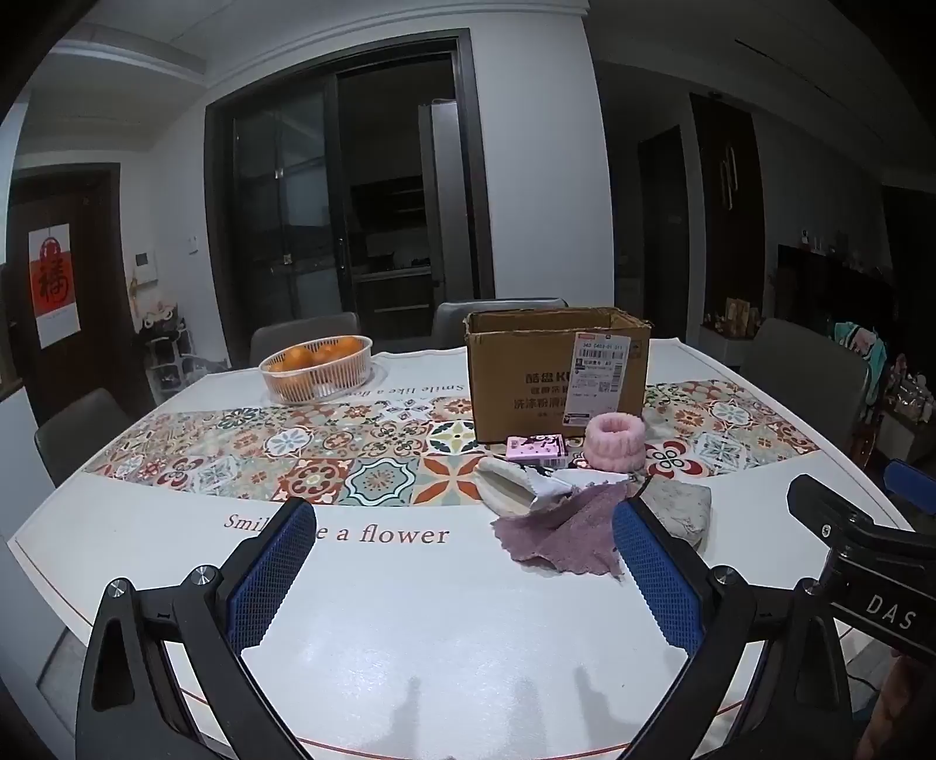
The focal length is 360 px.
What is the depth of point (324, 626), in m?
0.237
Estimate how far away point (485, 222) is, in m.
1.516
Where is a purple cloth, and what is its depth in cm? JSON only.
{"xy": [570, 536], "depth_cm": 29.4}
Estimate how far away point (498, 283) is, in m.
1.621
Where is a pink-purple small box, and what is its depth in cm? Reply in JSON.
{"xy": [525, 449], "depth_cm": 41.1}
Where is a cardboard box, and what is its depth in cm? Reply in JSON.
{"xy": [518, 352], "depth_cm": 42.3}
